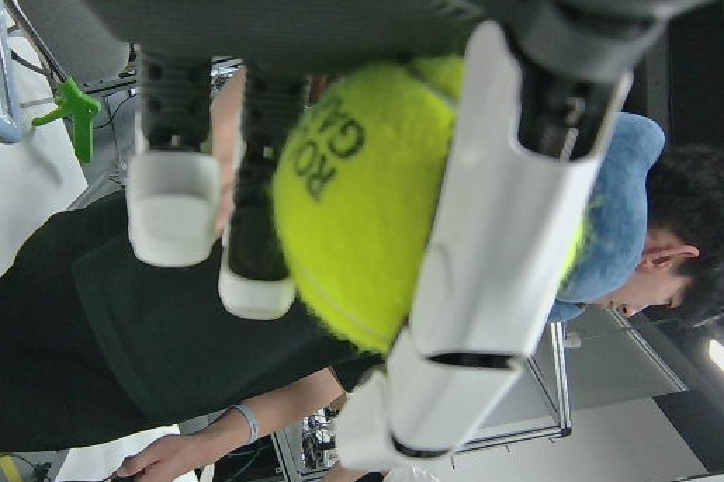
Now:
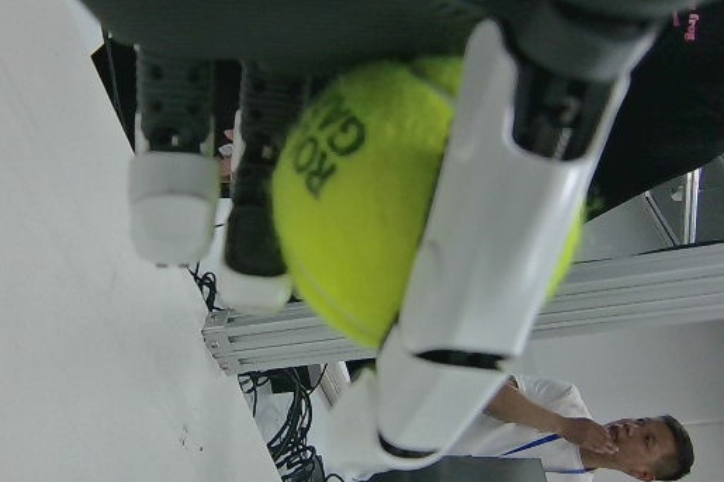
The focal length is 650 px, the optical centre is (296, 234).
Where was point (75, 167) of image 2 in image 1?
out of view
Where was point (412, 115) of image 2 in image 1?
moved
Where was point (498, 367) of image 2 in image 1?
on the gripper
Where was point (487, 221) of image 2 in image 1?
moved
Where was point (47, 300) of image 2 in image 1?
out of view
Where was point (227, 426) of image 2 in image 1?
out of view
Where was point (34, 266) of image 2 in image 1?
out of view
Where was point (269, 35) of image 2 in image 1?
on the gripper
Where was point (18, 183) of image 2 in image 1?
out of view
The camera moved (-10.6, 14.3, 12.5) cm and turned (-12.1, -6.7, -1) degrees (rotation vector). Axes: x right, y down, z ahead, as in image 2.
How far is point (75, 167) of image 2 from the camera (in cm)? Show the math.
Match in image 1: out of view, so can't triangulate
Depth: about 49.8 cm
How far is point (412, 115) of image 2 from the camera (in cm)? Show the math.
Match in image 1: it moved, so can't triangulate
Depth: about 10.3 cm
